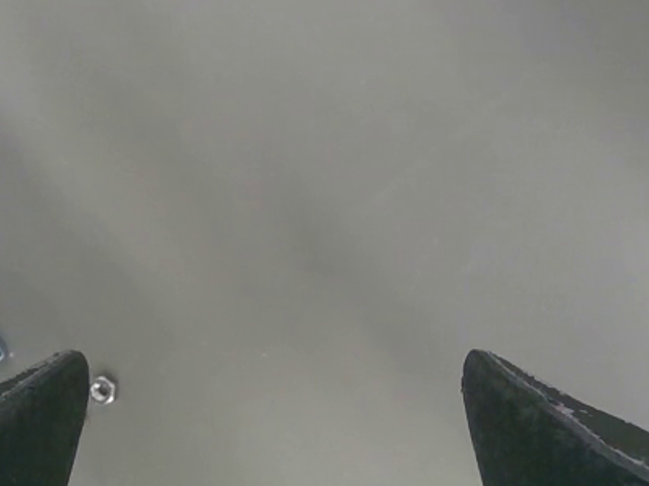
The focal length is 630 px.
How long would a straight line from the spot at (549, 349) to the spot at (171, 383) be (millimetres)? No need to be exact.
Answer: about 176 millimeters
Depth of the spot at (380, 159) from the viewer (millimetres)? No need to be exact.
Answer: about 290 millimeters
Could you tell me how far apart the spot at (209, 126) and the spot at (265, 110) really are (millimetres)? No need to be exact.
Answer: about 28 millimeters
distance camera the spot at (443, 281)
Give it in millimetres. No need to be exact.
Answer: about 287 millimeters
